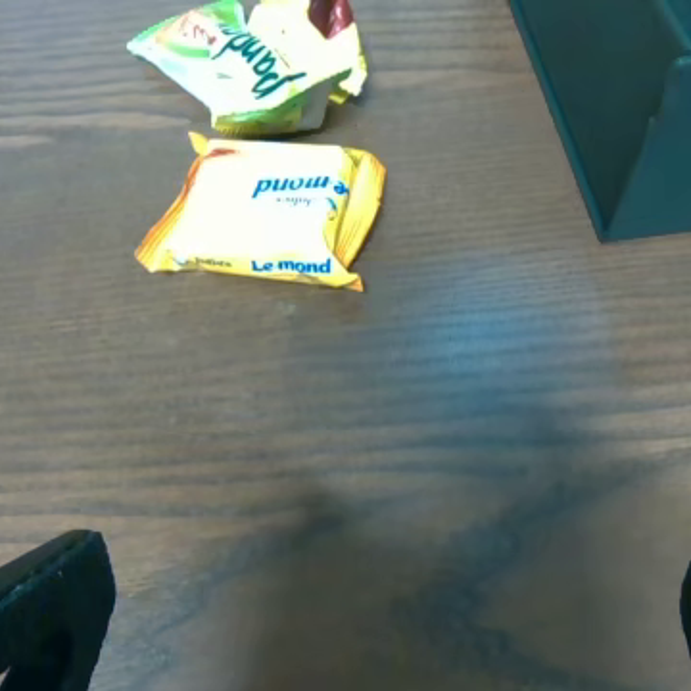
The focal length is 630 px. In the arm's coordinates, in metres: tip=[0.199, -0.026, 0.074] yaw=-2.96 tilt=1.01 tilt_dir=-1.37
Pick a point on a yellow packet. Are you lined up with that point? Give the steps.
Yellow packet: at (269, 214)
Where the gripper would land if lowered straight down: (398, 635)
Error right in the picture: about -0.044 m
Error up in the picture: about 0.131 m
Picture right, in the arm's axes = (cos(yaw), sin(yaw)) = (cos(-2.96), sin(-2.96)) = (-0.984, -0.181)
Picture up, in the arm's axes = (-sin(yaw), cos(yaw)) = (0.181, -0.984)
Move = error right * picture right + error up * picture up = -0.044 * (-0.984, -0.181) + 0.131 * (0.181, -0.984) = (0.067, -0.121) m
Goal = tip + move = (0.199, -0.026) + (0.067, -0.121) = (0.266, -0.147) m
Length of the move = sqrt(0.067^2 + (-0.121)^2) = 0.138 m
Lined up (within 0.02 m)? 0.138 >= 0.02, so no
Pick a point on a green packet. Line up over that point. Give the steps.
Green packet: at (262, 79)
Where the gripper would land if lowered straight down: (398, 635)
Error right in the picture: about -0.051 m
Error up in the picture: about 0.189 m
Picture right, in the arm's axes = (cos(yaw), sin(yaw)) = (cos(-2.96), sin(-2.96)) = (-0.984, -0.181)
Picture up, in the arm's axes = (-sin(yaw), cos(yaw)) = (0.181, -0.984)
Move = error right * picture right + error up * picture up = -0.051 * (-0.984, -0.181) + 0.189 * (0.181, -0.984) = (0.084, -0.177) m
Goal = tip + move = (0.199, -0.026) + (0.084, -0.177) = (0.283, -0.203) m
Length of the move = sqrt(0.084^2 + (-0.177)^2) = 0.196 m
Lined up already (within 0.02 m)? 0.196 >= 0.02, so no
